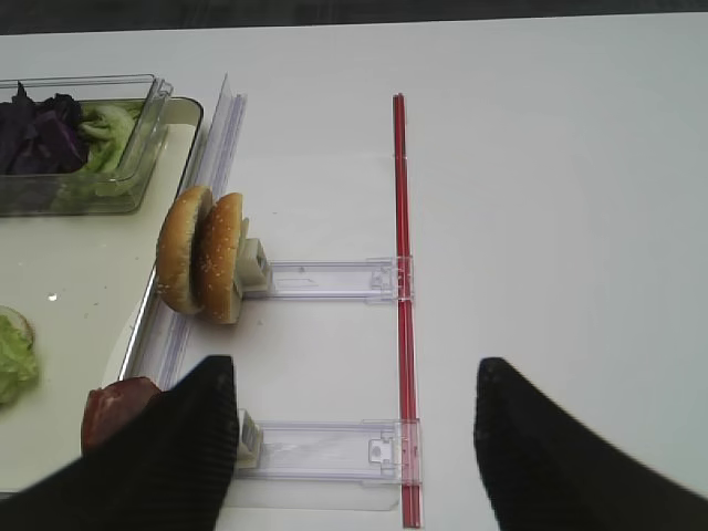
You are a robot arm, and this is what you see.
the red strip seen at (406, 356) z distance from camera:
37.4cm
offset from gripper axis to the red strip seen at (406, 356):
3.6cm right, 13.3cm down
